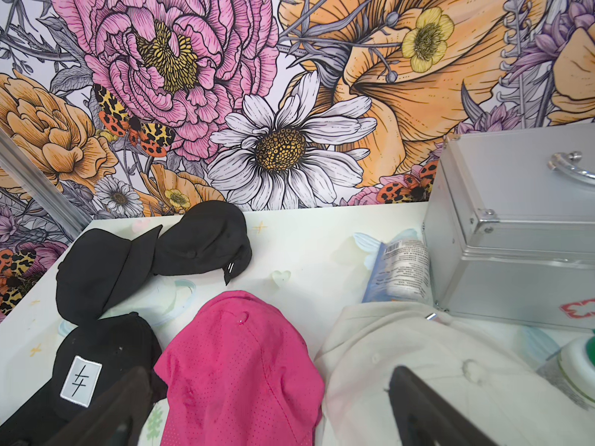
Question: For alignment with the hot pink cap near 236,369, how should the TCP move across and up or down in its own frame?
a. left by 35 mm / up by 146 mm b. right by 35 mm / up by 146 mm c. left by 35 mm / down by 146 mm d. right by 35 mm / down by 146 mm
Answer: c. left by 35 mm / down by 146 mm

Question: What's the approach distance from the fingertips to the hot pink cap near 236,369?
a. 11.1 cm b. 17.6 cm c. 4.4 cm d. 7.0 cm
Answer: a. 11.1 cm

